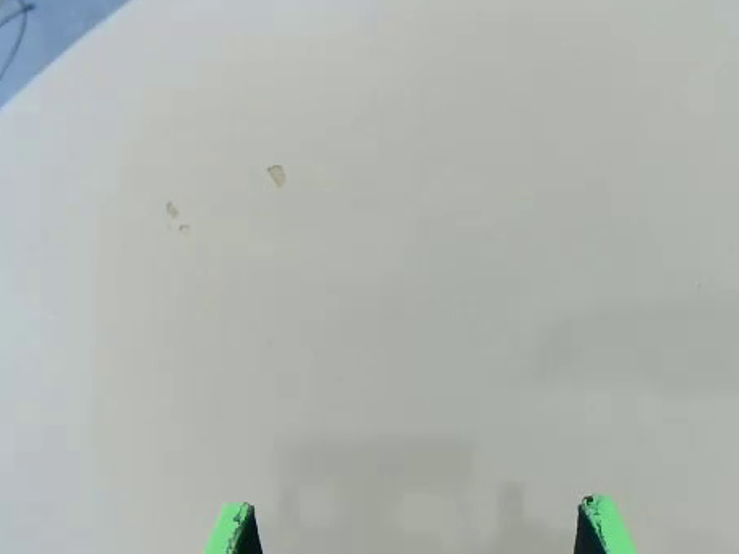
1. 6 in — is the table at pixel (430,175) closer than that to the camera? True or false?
False.
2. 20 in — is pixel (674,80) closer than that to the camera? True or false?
True.
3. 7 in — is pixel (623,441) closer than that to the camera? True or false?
False.
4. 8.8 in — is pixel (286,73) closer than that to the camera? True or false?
False.
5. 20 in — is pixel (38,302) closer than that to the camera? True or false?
True.
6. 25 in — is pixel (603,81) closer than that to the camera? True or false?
True.
